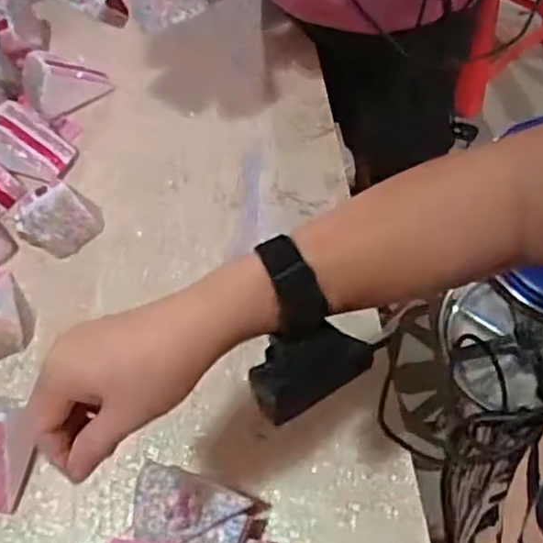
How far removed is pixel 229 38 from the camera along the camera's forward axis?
2.565ft

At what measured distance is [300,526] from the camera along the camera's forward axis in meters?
0.595

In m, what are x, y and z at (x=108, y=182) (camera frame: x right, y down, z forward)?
(-0.176, -0.100, 0.766)

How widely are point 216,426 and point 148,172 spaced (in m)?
0.292

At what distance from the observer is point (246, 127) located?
773 millimetres

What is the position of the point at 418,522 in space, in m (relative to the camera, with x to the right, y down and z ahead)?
(0.121, 0.200, 0.576)

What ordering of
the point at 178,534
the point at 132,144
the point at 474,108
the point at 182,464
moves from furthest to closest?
the point at 474,108
the point at 132,144
the point at 182,464
the point at 178,534

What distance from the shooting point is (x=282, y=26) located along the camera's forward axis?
0.821 m

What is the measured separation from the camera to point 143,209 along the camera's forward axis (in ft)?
2.471

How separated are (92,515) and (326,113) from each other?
0.458 m

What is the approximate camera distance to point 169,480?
57.1 cm

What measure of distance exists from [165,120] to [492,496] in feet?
1.746

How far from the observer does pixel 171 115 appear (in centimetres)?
79.4

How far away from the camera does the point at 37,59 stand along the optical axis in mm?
767

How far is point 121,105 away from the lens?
2.640 feet

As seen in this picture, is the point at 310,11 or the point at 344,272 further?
the point at 310,11

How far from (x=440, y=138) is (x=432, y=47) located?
0.174 m

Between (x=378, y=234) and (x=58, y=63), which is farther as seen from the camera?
(x=58, y=63)

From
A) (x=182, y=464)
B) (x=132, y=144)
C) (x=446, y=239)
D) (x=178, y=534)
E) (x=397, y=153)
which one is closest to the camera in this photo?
(x=446, y=239)

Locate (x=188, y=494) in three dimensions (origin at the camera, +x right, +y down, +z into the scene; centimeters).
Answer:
(-6.1, 16.7, 56.3)

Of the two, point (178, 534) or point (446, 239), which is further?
point (178, 534)

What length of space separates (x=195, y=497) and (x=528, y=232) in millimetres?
338

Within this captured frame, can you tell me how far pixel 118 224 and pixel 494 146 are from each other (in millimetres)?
468
